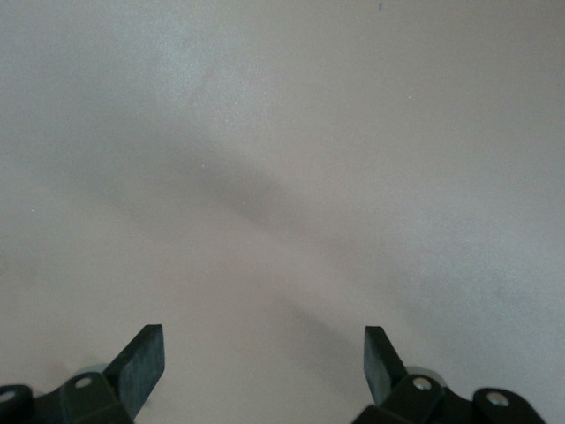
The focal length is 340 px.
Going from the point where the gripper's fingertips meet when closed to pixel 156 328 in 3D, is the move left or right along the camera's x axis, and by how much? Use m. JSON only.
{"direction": "left", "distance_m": 0.044}

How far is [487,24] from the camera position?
0.757 ft

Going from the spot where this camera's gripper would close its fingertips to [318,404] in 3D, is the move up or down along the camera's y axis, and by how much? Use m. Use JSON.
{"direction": "down", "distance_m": 0.097}

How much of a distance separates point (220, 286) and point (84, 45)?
0.704ft

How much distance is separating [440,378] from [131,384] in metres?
0.25

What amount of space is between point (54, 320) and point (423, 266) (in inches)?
12.45

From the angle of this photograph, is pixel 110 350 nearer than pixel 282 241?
No

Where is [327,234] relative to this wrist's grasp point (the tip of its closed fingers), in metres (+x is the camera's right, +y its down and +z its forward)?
(0.043, -0.048, 0.100)

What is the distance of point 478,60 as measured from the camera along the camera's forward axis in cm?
23.5

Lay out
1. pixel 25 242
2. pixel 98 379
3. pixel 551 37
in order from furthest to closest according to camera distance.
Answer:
pixel 25 242 → pixel 551 37 → pixel 98 379

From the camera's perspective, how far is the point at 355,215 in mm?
260

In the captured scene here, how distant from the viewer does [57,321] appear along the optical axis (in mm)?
299

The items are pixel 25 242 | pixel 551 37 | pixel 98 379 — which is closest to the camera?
pixel 98 379

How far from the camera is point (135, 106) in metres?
0.26

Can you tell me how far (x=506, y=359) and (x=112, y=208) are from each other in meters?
0.34

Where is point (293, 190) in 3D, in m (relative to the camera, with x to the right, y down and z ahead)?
(0.006, -0.019, 0.261)

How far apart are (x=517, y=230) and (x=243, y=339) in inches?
8.99

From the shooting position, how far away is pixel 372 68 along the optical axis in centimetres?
24.2

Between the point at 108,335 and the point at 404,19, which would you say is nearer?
the point at 404,19

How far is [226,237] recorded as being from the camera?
10.71 inches

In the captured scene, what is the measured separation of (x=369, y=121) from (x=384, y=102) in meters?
0.02

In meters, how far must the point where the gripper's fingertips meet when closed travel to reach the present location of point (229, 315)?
0.12

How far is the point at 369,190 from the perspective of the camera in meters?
0.26

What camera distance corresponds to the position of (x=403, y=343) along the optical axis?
0.891 ft

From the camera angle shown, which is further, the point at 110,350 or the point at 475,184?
the point at 110,350

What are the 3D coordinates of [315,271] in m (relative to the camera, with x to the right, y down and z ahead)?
(0.024, 0.044, 0.269)

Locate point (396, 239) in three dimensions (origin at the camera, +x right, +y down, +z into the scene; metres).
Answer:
(0.085, 0.018, 0.259)
